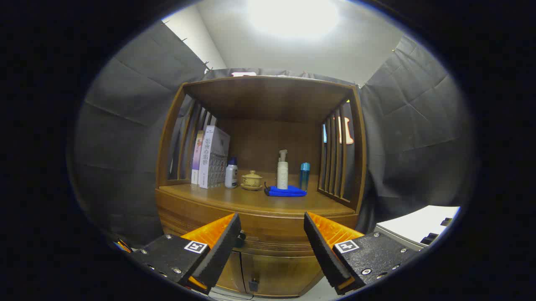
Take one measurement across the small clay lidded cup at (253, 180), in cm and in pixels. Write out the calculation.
Physical size ≈ 8.2 cm
Opposite edges: (241, 179), (262, 181)
Size in pixels = √((262 - 241)² + (181 - 179)²) = 21 px
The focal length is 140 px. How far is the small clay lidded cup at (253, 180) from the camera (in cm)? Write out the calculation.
Depth = focal length · physical size / size in pixels = 140 · 8.2 / 21 = 54.7 cm
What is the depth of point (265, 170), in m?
0.64
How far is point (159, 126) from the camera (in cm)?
73.5
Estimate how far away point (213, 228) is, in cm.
10.2
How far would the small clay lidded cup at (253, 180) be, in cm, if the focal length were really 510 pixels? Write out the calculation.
Depth = focal length · physical size / size in pixels = 510 · 8.2 / 21 = 199.1 cm
